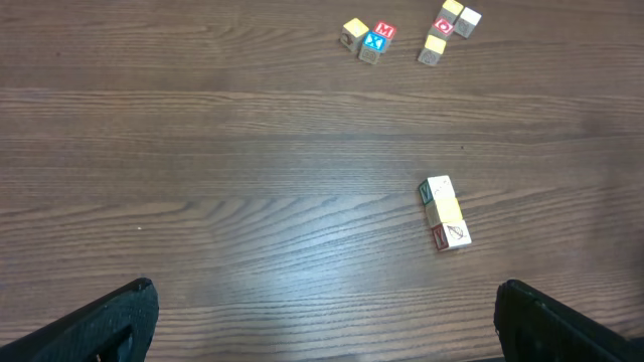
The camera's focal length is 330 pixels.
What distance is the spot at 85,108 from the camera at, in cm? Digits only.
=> 41.4
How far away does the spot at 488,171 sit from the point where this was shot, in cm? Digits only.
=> 46.8
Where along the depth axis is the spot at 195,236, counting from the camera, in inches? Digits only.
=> 14.8
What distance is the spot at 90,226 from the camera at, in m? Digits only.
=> 0.363
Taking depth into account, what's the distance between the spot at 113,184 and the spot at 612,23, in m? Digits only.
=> 0.909
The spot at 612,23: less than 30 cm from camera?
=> No.
